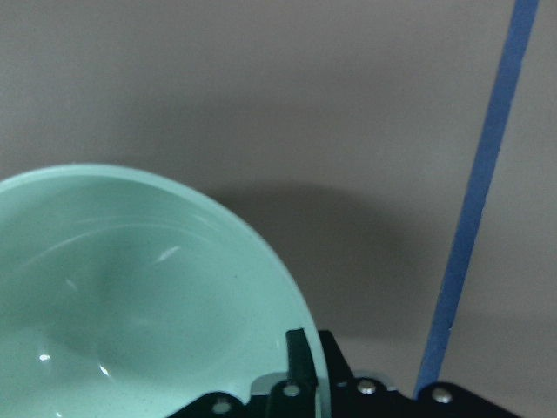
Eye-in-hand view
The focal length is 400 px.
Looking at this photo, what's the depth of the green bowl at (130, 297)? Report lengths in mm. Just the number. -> 180
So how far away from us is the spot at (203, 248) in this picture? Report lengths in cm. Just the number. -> 17.4
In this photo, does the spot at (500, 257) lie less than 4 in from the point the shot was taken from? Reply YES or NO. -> NO
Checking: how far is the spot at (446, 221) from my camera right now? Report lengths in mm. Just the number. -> 184
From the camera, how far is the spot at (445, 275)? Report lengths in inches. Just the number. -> 7.4
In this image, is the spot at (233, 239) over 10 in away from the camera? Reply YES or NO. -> NO
